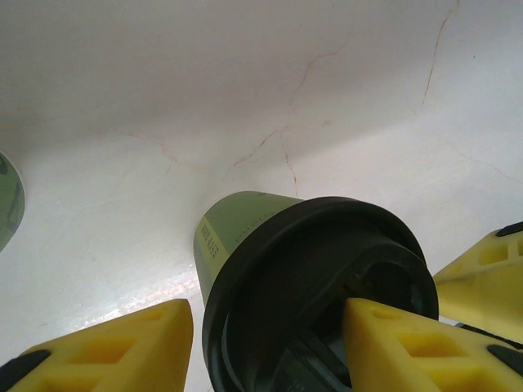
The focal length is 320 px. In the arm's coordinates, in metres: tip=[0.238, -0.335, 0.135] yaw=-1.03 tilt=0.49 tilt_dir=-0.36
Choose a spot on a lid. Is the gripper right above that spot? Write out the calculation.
Lid: pixel (310, 278)
Going straight down, the gripper lands at: (267, 315)
Error right in the image ≈ 0.010 m
Error up in the image ≈ 0.013 m
Image right, in the arm's axes = (cos(yaw), sin(yaw)) = (cos(-1.03), sin(-1.03)) = (0.515, -0.857)
Image up, in the arm's axes = (-sin(yaw), cos(yaw)) = (0.857, 0.515)
Move = error right * image right + error up * image up = 0.010 * (0.515, -0.857) + 0.013 * (0.857, 0.515) = (0.016, -0.002) m
Goal = tip + move = (0.238, -0.335) + (0.016, -0.002) = (0.254, -0.337) m
Length of the move = sqrt(0.016^2 + (-0.002)^2) = 0.016 m
Lined up (within 0.02 m)? 0.016 < 0.02, so yes
